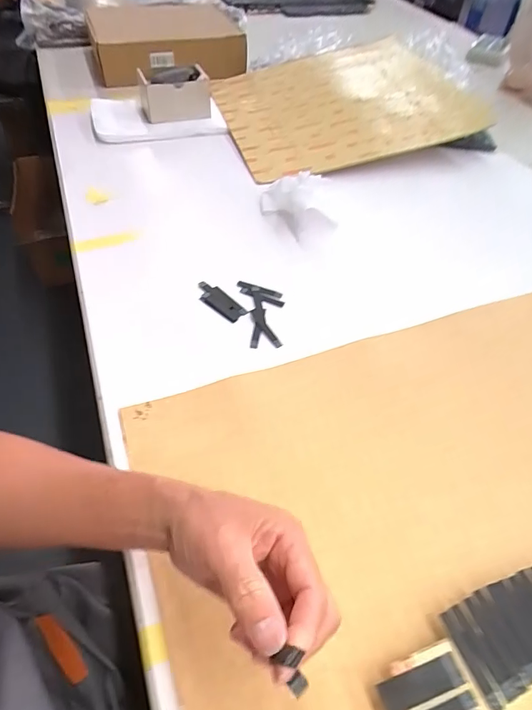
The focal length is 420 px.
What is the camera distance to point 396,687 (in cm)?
28.1

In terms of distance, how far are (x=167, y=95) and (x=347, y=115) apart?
12.60 inches

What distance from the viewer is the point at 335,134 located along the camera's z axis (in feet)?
2.437

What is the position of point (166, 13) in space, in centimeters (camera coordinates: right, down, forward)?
(-22.3, -76.4, 94.1)

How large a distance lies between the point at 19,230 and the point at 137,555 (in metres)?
1.496

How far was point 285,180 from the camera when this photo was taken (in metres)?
0.588

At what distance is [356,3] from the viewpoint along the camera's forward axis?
1.261 metres

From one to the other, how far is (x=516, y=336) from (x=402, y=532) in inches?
11.01

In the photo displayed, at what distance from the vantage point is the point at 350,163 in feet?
2.284

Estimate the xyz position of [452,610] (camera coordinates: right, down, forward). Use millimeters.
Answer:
(137, 189, 310)

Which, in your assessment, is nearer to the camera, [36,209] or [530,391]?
[530,391]

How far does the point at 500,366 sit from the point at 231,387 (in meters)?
0.292

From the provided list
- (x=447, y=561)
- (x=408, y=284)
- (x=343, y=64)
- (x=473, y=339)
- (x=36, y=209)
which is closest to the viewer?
(x=447, y=561)

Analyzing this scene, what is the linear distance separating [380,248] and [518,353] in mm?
321

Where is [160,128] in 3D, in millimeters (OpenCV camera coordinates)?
(-185, -397, 737)

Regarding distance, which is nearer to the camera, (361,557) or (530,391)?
(361,557)

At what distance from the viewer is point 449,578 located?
0.327m

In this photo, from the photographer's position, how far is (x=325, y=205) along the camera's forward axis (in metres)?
0.629

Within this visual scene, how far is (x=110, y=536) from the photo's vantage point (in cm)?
29.5

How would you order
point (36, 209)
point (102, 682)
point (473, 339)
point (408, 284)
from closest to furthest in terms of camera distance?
point (102, 682)
point (473, 339)
point (408, 284)
point (36, 209)

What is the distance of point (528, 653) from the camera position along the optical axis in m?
0.295

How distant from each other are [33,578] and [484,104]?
0.948m

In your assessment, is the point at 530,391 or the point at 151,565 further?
the point at 530,391
